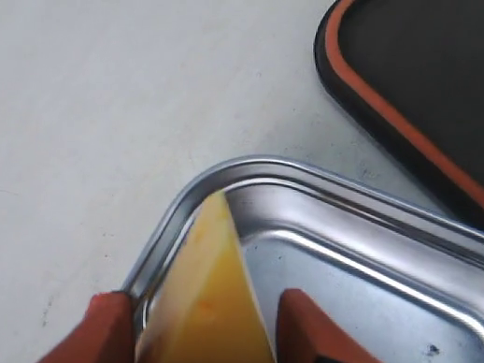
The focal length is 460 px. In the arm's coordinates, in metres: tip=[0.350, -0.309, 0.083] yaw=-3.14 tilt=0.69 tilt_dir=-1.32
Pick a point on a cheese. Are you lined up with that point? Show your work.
Cheese: at (210, 327)
Going straight down, the gripper lands at: (244, 335)
Error right in the image ~ 0.006 m (measured in the arm's xy plane; from this camera angle, the point appears left of the landing spot)
Error up in the image ~ -0.001 m
Image right, in the arm's axes = (cos(yaw), sin(yaw)) = (cos(-3.14), sin(-3.14)) = (-1.000, -0.002)
Image up, in the arm's axes = (-sin(yaw), cos(yaw)) = (0.002, -1.000)
Move = error right * image right + error up * image up = 0.006 * (-1.000, -0.002) + (-0.001) * (0.002, -1.000) = (-0.006, 0.001) m
Goal = tip + move = (0.350, -0.309) + (-0.006, 0.001) = (0.344, -0.308) m
Distance to move = sqrt((-0.006)**2 + 0.001**2) = 0.006 m
Lined up (within 0.02 m)? 0.006 < 0.02, so yes
